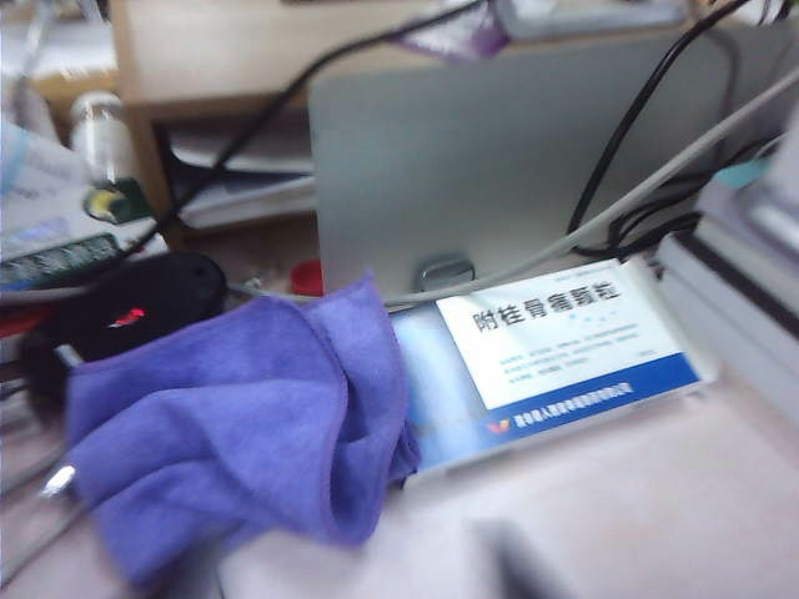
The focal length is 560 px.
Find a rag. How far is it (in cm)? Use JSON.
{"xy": [239, 426], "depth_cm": 26.7}
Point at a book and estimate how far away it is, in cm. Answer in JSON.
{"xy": [562, 338], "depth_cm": 33.8}
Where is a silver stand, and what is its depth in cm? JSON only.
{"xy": [499, 164], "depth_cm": 35.8}
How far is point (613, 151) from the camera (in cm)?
36.5
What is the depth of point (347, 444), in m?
0.27
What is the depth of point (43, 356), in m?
0.29
